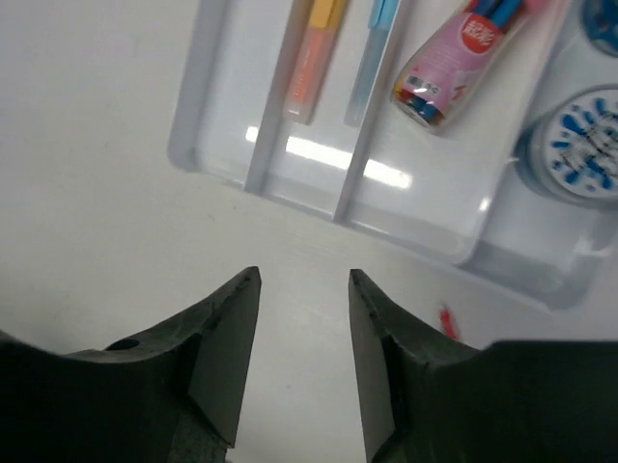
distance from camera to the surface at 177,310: 38.7 centimetres.
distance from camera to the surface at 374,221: 31.4 centimetres.
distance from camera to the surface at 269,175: 33.7 centimetres.
